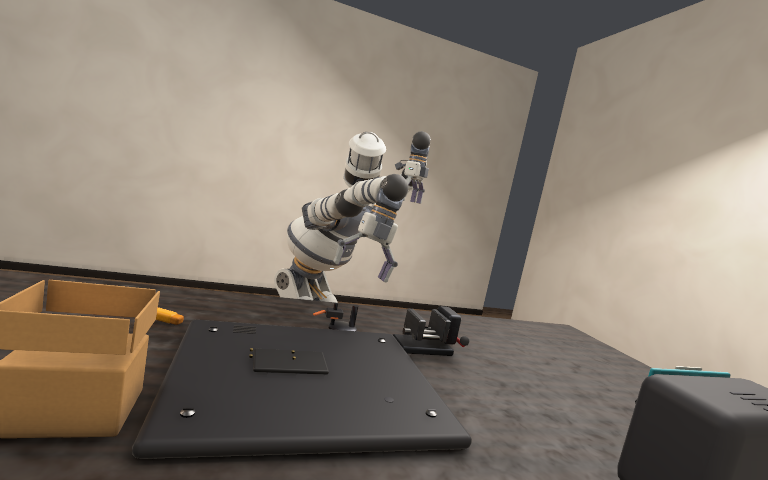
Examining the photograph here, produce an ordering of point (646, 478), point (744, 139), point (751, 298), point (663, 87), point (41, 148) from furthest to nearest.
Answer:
point (41, 148), point (663, 87), point (744, 139), point (751, 298), point (646, 478)

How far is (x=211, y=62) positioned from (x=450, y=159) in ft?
7.232

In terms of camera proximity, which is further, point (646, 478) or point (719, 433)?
point (646, 478)

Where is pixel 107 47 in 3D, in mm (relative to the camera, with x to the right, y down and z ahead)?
(-2007, -1398, 2822)

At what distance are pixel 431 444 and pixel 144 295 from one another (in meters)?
0.472

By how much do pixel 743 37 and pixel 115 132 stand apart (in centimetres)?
408.0

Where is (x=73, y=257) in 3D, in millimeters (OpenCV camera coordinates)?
(-2390, 135, 2992)

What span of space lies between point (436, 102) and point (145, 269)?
114.15 inches

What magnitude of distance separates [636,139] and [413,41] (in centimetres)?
198.8

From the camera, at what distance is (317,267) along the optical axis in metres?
1.630

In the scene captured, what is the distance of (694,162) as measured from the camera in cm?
227.2

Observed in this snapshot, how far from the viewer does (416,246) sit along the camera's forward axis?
12.540ft

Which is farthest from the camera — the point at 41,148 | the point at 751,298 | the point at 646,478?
the point at 41,148

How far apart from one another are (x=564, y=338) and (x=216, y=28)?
321.6 centimetres

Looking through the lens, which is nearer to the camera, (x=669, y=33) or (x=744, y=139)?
(x=744, y=139)

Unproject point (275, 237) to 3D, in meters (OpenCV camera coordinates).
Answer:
(-0.952, -0.022, 3.410)

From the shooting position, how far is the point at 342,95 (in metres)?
3.363

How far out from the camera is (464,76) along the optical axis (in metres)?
3.656

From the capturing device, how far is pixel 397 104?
351.7 centimetres

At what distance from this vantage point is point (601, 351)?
1231mm

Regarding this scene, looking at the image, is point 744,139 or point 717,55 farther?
point 717,55

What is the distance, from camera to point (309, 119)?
331.8 cm

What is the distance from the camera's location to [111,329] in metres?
0.453
